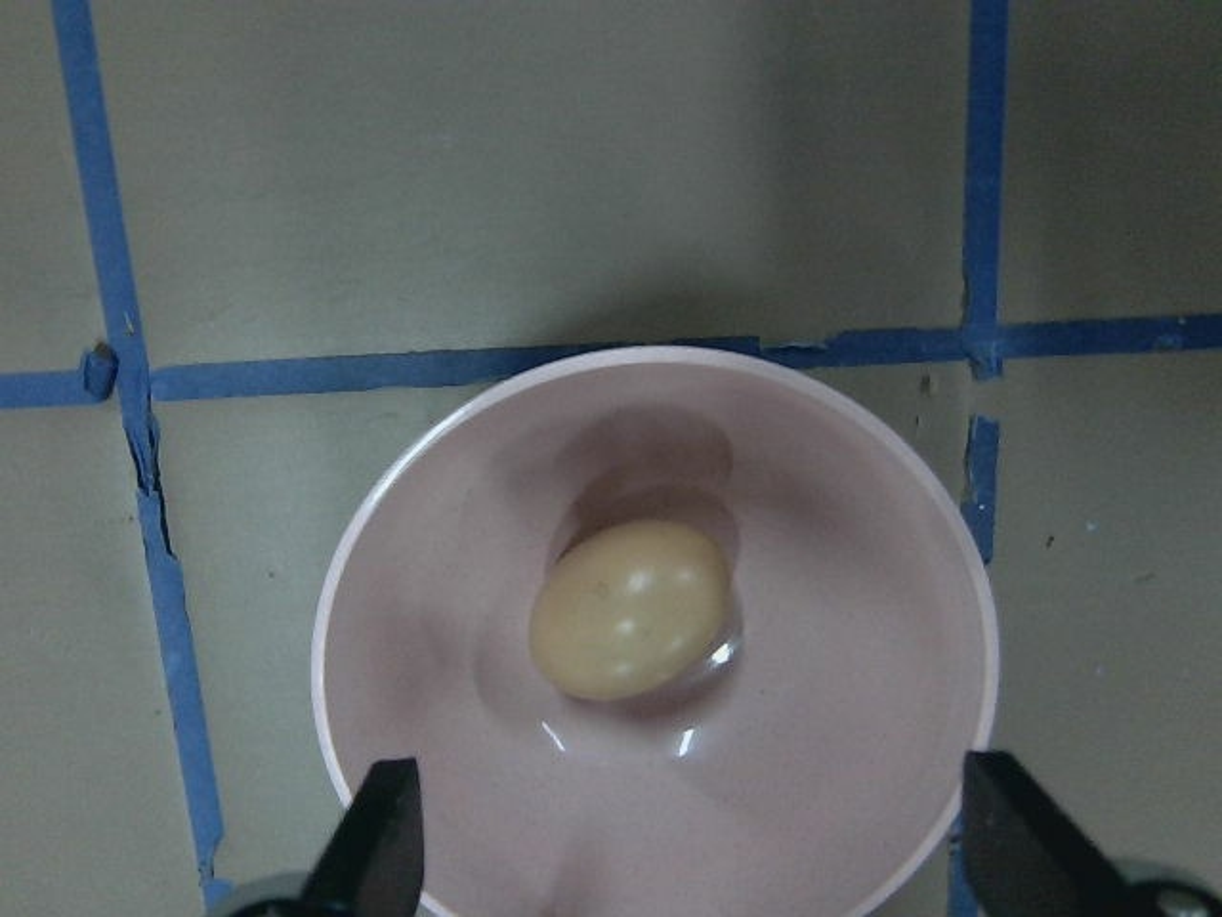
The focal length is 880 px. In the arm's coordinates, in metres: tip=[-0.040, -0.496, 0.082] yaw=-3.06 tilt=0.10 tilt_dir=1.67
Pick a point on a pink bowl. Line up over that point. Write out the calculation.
Pink bowl: at (783, 788)
Spot straight below the gripper: (664, 639)
Gap right in the image ~ 0.031 m
Gap up in the image ~ -0.041 m
Image right, in the arm's axes = (cos(yaw), sin(yaw)) = (cos(-3.06), sin(-3.06)) = (-0.997, -0.082)
Image up, in the arm's axes = (-sin(yaw), cos(yaw)) = (0.082, -0.997)
Move = gap right * image right + gap up * image up = 0.031 * (-0.997, -0.082) + (-0.041) * (0.082, -0.997) = (-0.034, 0.038) m
Target = tip + move = (-0.040, -0.496) + (-0.034, 0.038) = (-0.074, -0.458) m
Length of the move = sqrt((-0.034)**2 + 0.038**2) = 0.051 m
Already lined up (within 0.02 m)? 0.051 >= 0.02, so no
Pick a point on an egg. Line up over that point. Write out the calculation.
Egg: at (634, 606)
Spot straight below the gripper: (664, 639)
Gap right in the image ~ -0.007 m
Gap up in the image ~ 0.008 m
Image right, in the arm's axes = (cos(yaw), sin(yaw)) = (cos(-3.06), sin(-3.06)) = (-0.997, -0.082)
Image up, in the arm's axes = (-sin(yaw), cos(yaw)) = (0.082, -0.997)
Move = gap right * image right + gap up * image up = -0.007 * (-0.997, -0.082) + 0.008 * (0.082, -0.997) = (0.008, -0.007) m
Target = tip + move = (-0.040, -0.496) + (0.008, -0.007) = (-0.032, -0.503) m
Length of the move = sqrt(0.008**2 + (-0.007)**2) = 0.011 m
Already lined up (within 0.02 m)? 0.011 < 0.02, so yes
